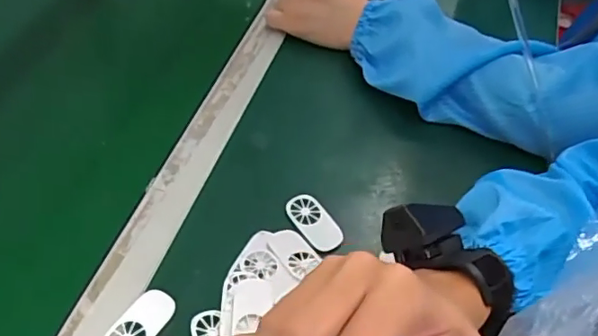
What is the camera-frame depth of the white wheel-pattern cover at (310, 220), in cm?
45.3
